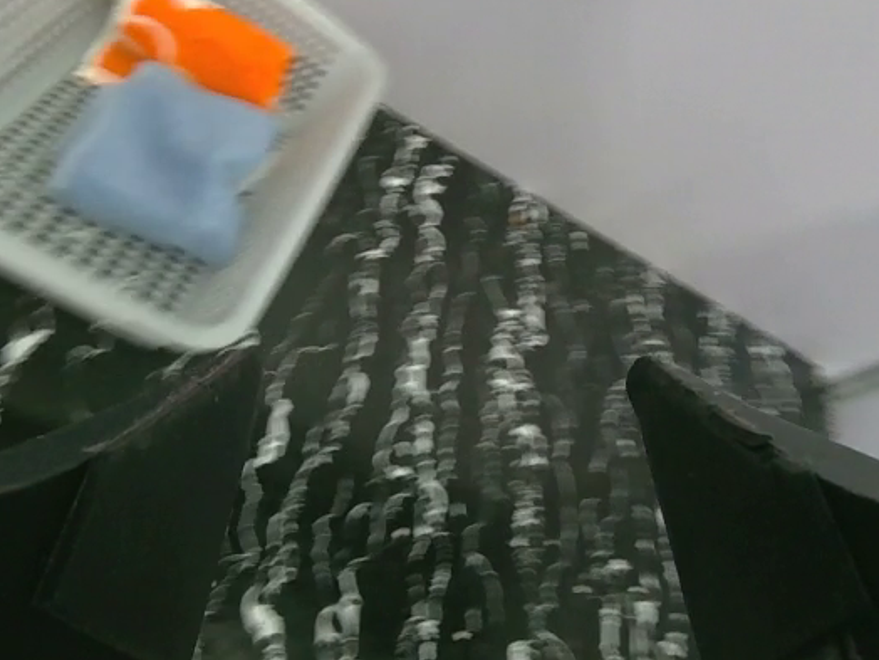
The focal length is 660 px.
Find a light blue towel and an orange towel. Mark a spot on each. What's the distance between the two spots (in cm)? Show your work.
Light blue towel: pixel (160, 157), depth ≈ 47.8 cm
Orange towel: pixel (168, 24), depth ≈ 53.2 cm
Offset across the image ≈ 12.2 cm
Depth offset = 53.2 - 47.8 = 5.4 cm
Straight-line distance = √(offset across the image² + depth offset²) = √(12.2² + 5.4²) = 13.3 cm
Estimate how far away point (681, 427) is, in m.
0.123
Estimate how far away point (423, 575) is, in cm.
51.1
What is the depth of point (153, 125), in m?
0.482
